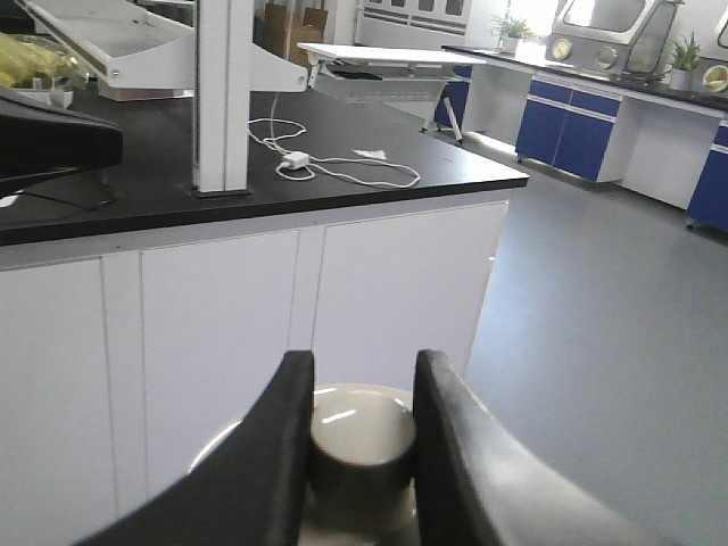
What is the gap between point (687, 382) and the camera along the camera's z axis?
2.054 m

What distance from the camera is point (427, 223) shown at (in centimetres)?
123.8

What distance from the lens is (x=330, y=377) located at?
50.07 inches

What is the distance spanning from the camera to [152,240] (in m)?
0.915

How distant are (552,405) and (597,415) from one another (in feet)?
0.466

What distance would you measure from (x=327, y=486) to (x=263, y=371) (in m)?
1.093

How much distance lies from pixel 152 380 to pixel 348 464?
3.333ft

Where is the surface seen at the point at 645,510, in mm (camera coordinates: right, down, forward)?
(742, 671, 1489)

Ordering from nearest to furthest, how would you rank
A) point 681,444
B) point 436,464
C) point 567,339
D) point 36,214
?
point 436,464 → point 36,214 → point 681,444 → point 567,339

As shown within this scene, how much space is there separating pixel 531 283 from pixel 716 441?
3.392 feet

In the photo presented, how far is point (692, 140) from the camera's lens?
3839 millimetres

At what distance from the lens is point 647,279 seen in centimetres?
286.3

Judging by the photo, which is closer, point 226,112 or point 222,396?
point 226,112

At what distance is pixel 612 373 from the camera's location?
2051mm

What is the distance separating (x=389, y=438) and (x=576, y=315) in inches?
98.10

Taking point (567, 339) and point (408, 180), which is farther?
point (567, 339)

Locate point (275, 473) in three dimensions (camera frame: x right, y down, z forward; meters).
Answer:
(-0.012, 0.030, 0.077)

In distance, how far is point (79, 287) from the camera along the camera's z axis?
88.2cm

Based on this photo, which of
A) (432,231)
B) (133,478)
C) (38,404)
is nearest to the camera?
(38,404)

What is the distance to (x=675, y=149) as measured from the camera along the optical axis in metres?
3.945

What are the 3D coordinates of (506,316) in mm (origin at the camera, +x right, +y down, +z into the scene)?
(597, 257, 2341)

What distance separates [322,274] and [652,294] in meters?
2.143

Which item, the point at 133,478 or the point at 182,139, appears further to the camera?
the point at 182,139
